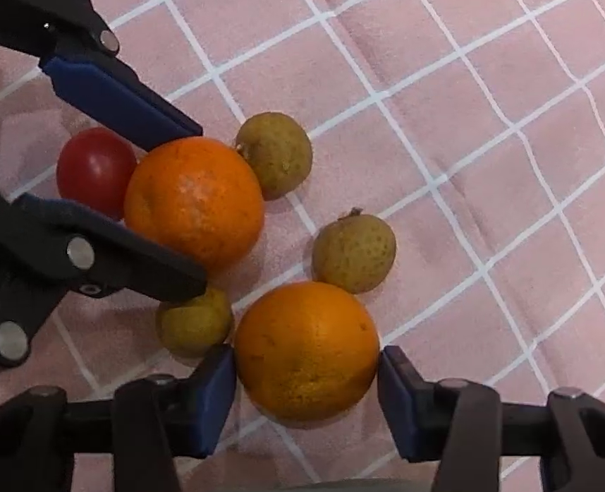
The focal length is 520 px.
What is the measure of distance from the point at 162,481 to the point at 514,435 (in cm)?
6.4

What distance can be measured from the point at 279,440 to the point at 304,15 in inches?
6.30

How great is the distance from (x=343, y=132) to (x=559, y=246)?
0.10 meters

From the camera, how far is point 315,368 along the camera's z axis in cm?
13.9

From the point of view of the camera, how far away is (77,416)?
0.09m

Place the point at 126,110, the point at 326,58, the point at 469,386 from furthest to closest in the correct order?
1. the point at 326,58
2. the point at 126,110
3. the point at 469,386

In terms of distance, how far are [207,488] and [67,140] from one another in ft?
0.45

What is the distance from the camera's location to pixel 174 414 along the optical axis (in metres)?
0.10

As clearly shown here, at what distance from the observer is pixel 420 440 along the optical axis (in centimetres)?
10.2

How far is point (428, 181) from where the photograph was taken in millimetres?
195

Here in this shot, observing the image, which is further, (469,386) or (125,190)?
(125,190)

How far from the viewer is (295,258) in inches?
7.31

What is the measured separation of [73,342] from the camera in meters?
0.17

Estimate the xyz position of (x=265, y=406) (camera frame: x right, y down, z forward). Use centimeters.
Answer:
(-1.1, 4.5, 14.5)

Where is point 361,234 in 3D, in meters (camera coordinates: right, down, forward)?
(0.019, -0.004, 0.168)

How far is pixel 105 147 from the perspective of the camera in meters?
0.16

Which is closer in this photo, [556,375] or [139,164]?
[139,164]

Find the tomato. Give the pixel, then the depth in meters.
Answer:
(96,169), 0.157 meters
